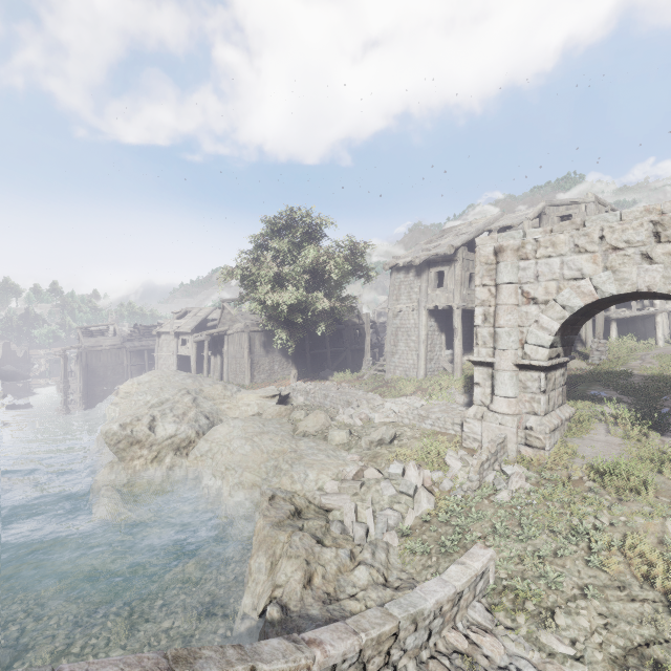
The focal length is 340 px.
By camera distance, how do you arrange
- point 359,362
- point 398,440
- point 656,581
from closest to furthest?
point 656,581 < point 398,440 < point 359,362

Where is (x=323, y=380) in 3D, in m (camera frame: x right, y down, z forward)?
(-0.95, 3.51, 26.42)

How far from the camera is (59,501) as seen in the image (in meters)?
14.1

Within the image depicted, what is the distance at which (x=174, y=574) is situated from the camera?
9.05 m

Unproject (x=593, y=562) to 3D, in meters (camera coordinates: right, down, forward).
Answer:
(4.57, 4.02, 5.94)

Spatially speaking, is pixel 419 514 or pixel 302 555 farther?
pixel 419 514

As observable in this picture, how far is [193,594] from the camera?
7.84m

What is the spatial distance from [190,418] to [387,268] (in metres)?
14.5

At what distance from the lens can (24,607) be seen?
25.5 feet

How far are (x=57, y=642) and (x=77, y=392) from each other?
1908 inches

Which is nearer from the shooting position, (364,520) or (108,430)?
(364,520)

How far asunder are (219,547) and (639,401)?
14.2 m

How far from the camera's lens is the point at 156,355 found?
41.1 m

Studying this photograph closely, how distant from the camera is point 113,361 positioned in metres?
50.4

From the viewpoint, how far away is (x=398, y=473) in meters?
9.47

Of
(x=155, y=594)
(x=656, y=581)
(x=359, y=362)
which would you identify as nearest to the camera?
(x=656, y=581)

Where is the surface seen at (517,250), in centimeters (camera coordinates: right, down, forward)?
(520, -244, 959)

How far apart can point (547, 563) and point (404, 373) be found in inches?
597

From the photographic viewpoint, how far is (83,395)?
43781 mm

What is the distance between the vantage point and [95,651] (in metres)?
6.50

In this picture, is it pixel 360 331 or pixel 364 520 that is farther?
pixel 360 331

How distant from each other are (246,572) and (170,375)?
24.6 m

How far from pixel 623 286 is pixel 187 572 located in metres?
13.2
